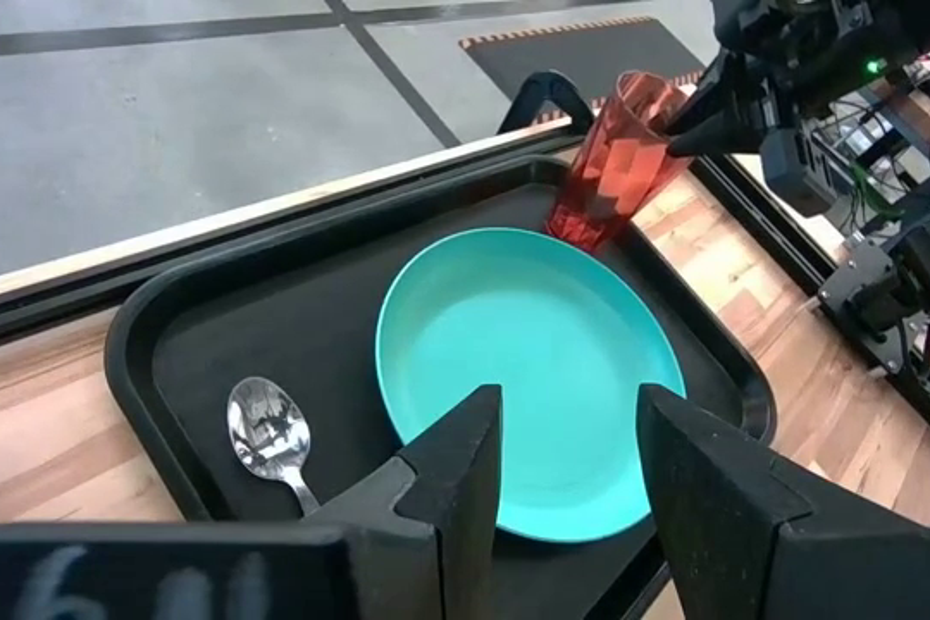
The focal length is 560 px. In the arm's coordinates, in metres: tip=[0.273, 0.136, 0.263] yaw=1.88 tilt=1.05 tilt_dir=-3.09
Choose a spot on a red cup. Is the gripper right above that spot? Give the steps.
Red cup: at (622, 166)
Going straight down, the gripper lands at: (350, 618)
Offset right in the picture ≈ 0.135 m
Offset up in the picture ≈ 0.314 m
Picture right, in the arm's axes = (cos(yaw), sin(yaw)) = (cos(1.88), sin(1.88)) = (-0.304, 0.953)
Picture up, in the arm's axes = (-sin(yaw), cos(yaw)) = (-0.953, -0.304)
Move = offset right × picture right + offset up × picture up = 0.135 × (-0.304, 0.953) + 0.314 × (-0.953, -0.304) = (-0.340, 0.033) m
Goal = tip + move = (0.273, 0.136) + (-0.340, 0.033) = (-0.067, 0.169) m
Length of the move = √((-0.340)² + 0.033²) = 0.342 m
Lined up (within 0.02 m)? 0.342 ≥ 0.02, so no
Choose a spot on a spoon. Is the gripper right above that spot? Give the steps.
Spoon: at (267, 424)
Going straight down, the gripper lands at: (350, 618)
Offset right in the picture ≈ -0.069 m
Offset up in the picture ≈ 0.097 m
Picture right, in the arm's axes = (cos(yaw), sin(yaw)) = (cos(1.88), sin(1.88)) = (-0.304, 0.953)
Picture up, in the arm's axes = (-sin(yaw), cos(yaw)) = (-0.953, -0.304)
Move = offset right × picture right + offset up × picture up = -0.069 × (-0.304, 0.953) + 0.097 × (-0.953, -0.304) = (-0.071, -0.095) m
Goal = tip + move = (0.273, 0.136) + (-0.071, -0.095) = (0.202, 0.041) m
Length of the move = √((-0.071)² + (-0.095)²) = 0.119 m
Lined up (within 0.02 m)? 0.119 ≥ 0.02, so no
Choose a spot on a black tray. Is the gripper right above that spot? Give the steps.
Black tray: at (264, 310)
Going straight down, the gripper lands at: (350, 618)
Offset right in the picture ≈ -0.092 m
Offset up in the picture ≈ 0.181 m
Picture right, in the arm's axes = (cos(yaw), sin(yaw)) = (cos(1.88), sin(1.88)) = (-0.304, 0.953)
Picture up, in the arm's axes = (-sin(yaw), cos(yaw)) = (-0.953, -0.304)
Move = offset right × picture right + offset up × picture up = -0.092 × (-0.304, 0.953) + 0.181 × (-0.953, -0.304) = (-0.145, -0.143) m
Goal = tip + move = (0.273, 0.136) + (-0.145, -0.143) = (0.128, -0.007) m
Length of the move = √((-0.145)² + (-0.143)²) = 0.204 m
Lined up (within 0.02 m)? 0.204 ≥ 0.02, so no
